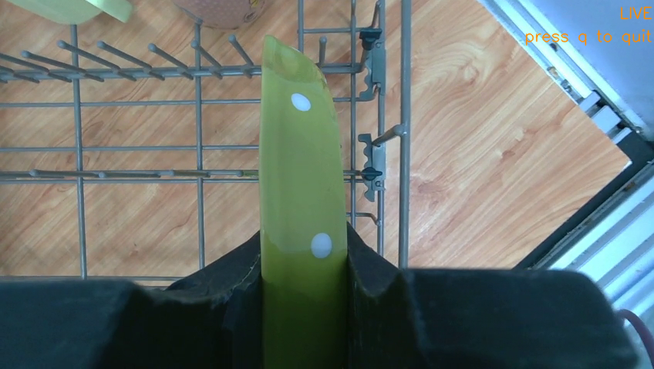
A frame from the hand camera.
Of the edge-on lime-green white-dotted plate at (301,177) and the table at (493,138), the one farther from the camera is the table.
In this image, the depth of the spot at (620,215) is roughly 31.4 centimetres.
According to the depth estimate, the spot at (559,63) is 33.1 centimetres from the camera.
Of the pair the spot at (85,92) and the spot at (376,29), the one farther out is the spot at (85,92).
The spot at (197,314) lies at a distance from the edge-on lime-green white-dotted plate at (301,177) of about 4.9 centimetres.
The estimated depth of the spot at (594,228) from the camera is 31.7 centimetres.
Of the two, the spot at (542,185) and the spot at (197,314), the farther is the spot at (542,185).
